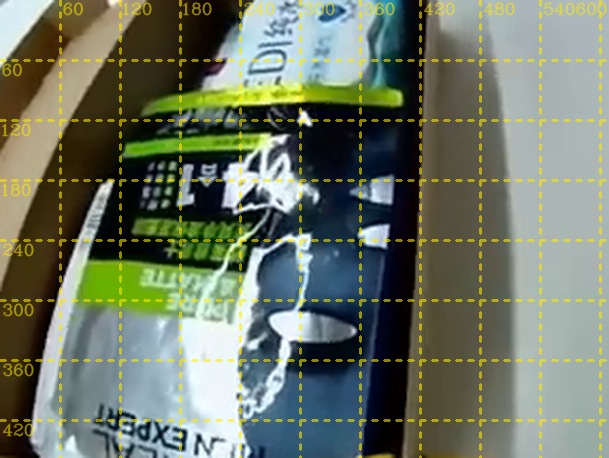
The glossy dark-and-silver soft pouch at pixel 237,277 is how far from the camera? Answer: 14.4 cm.
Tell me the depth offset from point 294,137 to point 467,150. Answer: 5.5 cm.
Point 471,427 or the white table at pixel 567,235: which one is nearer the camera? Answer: Point 471,427.
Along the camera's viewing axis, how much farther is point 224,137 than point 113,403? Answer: 3.6 cm.
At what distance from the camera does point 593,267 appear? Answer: 16.9 cm.
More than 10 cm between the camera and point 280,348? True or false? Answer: True.
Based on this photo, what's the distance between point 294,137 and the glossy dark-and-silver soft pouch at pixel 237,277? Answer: 5.5 cm.
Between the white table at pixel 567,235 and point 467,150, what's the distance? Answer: 6.8 cm.
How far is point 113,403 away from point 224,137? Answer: 10.5 cm.
